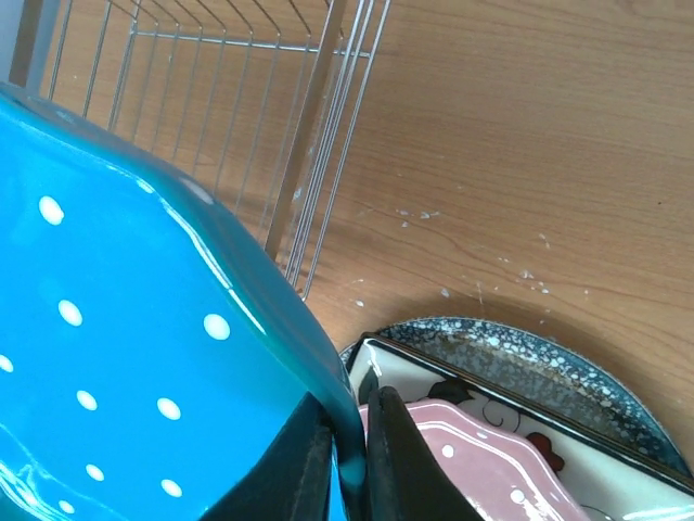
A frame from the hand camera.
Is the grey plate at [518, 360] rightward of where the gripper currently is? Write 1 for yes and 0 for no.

1

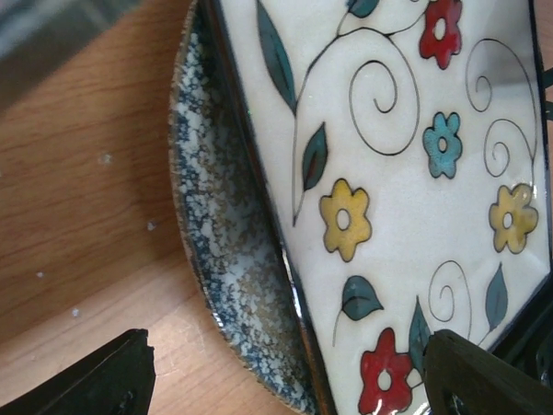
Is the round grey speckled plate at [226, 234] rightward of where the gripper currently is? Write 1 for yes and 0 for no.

0

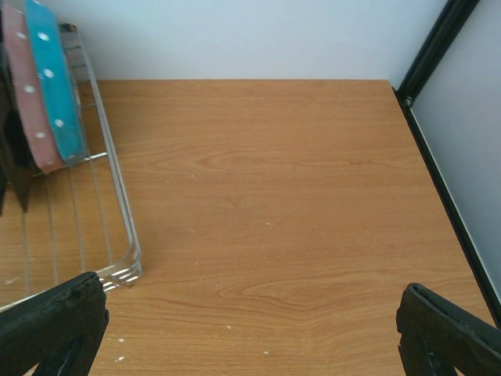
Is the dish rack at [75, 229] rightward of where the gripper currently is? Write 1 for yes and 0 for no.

0

